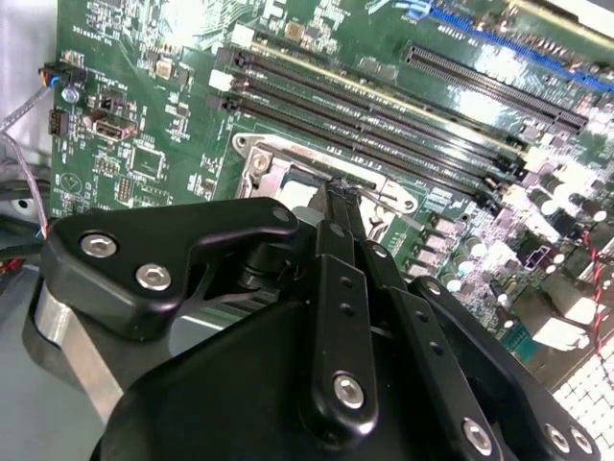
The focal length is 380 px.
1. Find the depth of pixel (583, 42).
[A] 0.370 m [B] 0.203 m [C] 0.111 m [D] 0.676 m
[C] 0.111 m
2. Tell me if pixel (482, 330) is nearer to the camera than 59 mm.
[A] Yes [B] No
[B] No
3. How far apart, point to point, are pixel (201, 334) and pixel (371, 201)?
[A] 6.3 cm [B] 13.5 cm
[B] 13.5 cm
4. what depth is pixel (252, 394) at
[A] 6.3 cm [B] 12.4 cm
[A] 6.3 cm
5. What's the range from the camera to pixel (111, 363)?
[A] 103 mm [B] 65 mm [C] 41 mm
[B] 65 mm
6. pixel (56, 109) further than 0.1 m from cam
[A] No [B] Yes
[B] Yes
